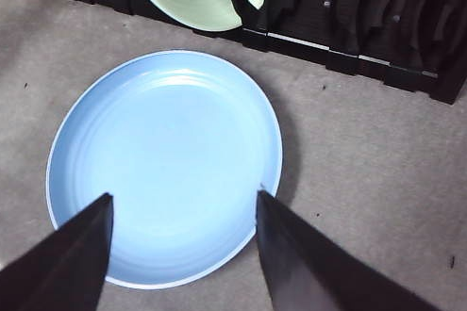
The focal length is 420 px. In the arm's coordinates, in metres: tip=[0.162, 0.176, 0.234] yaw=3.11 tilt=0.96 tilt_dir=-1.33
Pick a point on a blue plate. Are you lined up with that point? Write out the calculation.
Blue plate: pixel (173, 134)
Going straight down, the gripper lands at: (288, 295)
Offset right in the image ≈ -0.082 m
Offset up in the image ≈ 0.129 m
Image right, in the arm's axes = (cos(yaw), sin(yaw)) = (cos(3.11), sin(3.11)) = (-1.000, 0.032)
Image up, in the arm's axes = (-sin(yaw), cos(yaw)) = (-0.032, -1.000)
Move = offset right × image right + offset up × image up = -0.082 × (-1.000, 0.032) + 0.129 × (-0.032, -1.000) = (0.078, -0.132) m
New position = tip + move = (0.162, 0.176) + (0.078, -0.132) = (0.240, 0.044) m
Length of the move = √(0.078² + (-0.132)²) = 0.153 m
Lined up (within 0.02 m)? 0.153 ≥ 0.02, so no
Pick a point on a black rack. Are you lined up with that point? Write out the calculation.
Black rack: pixel (370, 13)
Going straight down, the gripper lands at: (288, 295)
Offset right in the image ≈ 0.094 m
Offset up in the image ≈ 0.212 m
Image right, in the arm's axes = (cos(yaw), sin(yaw)) = (cos(3.11), sin(3.11)) = (-1.000, 0.032)
Image up, in the arm's axes = (-sin(yaw), cos(yaw)) = (-0.032, -1.000)
Move = offset right × image right + offset up × image up = 0.094 × (-1.000, 0.032) + 0.212 × (-0.032, -1.000) = (-0.101, -0.209) m
New position = tip + move = (0.162, 0.176) + (-0.101, -0.209) = (0.061, -0.033) m
Length of the move = √((-0.101)² + (-0.209)²) = 0.232 m
Lined up (within 0.02 m)? 0.232 ≥ 0.02, so no
